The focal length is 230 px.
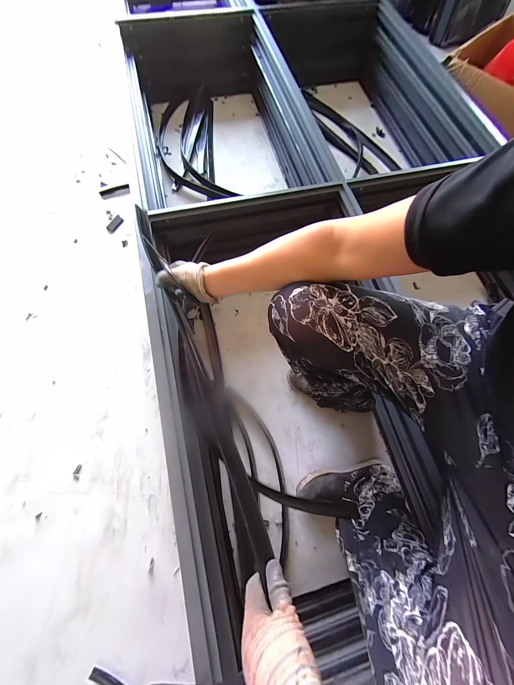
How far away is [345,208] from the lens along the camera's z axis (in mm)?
714

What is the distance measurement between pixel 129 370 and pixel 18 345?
36.1 cm

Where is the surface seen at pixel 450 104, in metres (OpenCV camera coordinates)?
(0.745, -0.917, 0.891)

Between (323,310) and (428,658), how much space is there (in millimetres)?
382

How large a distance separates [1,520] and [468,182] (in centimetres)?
106.6

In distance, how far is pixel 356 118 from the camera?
3.772 feet

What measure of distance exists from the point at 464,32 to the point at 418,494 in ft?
8.249

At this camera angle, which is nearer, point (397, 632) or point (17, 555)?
point (397, 632)

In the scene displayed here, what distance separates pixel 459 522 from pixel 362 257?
358 mm

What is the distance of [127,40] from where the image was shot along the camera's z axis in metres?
0.992

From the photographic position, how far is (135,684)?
1.619 ft

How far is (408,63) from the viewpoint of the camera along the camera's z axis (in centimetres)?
95.7

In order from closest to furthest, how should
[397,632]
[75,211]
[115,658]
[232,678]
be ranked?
[397,632]
[232,678]
[115,658]
[75,211]

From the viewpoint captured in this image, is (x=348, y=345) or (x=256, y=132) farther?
(x=256, y=132)

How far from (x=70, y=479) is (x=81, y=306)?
523 millimetres

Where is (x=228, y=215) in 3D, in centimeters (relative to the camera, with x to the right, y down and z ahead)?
(-8.3, -37.0, 67.4)

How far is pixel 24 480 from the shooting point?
61.5 centimetres

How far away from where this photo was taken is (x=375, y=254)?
10.49 inches

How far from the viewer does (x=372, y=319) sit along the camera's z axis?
321 millimetres

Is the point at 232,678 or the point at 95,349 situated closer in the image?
the point at 232,678

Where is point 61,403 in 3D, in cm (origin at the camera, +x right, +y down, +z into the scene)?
(-57.1, 17.9, 67.6)

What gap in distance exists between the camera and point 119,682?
0.492m

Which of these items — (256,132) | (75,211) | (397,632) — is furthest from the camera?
(256,132)
